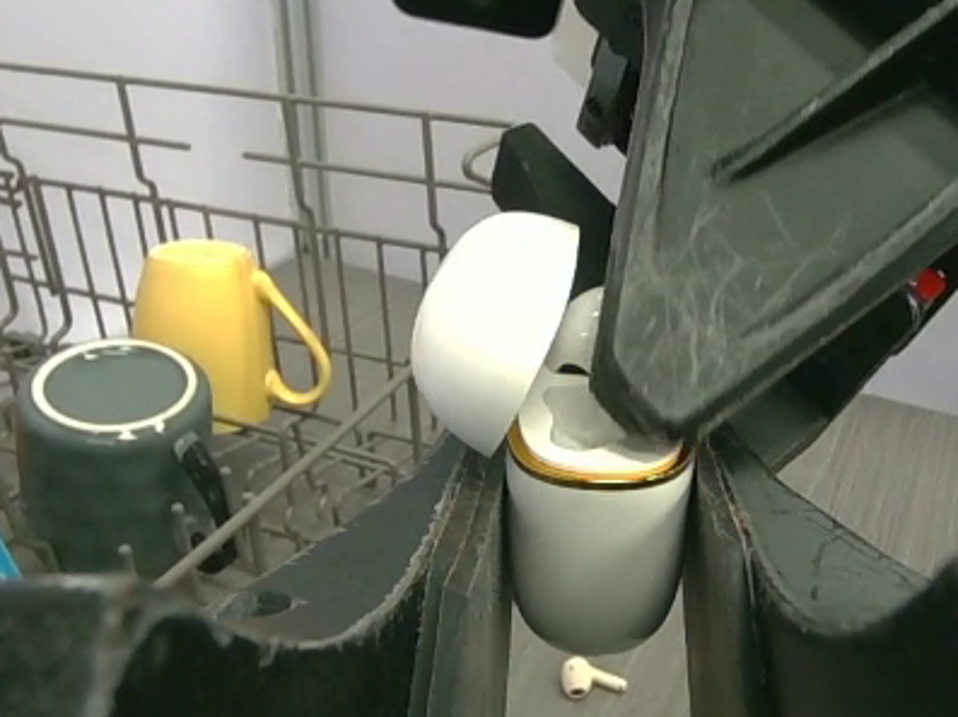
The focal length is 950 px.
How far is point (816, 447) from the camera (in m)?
0.670
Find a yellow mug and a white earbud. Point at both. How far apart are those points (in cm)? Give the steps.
Yellow mug: at (208, 295), depth ≈ 53.5 cm
White earbud: at (577, 679), depth ≈ 45.8 cm
Offset in the image plane ≈ 28.3 cm
Depth offset = 53.5 − 45.8 = 7.7 cm
Straight-line distance = √(offset in the image plane² + depth offset²) = √(28.3² + 7.7²) = 29.3 cm
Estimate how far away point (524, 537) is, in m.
0.110
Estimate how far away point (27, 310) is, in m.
0.696
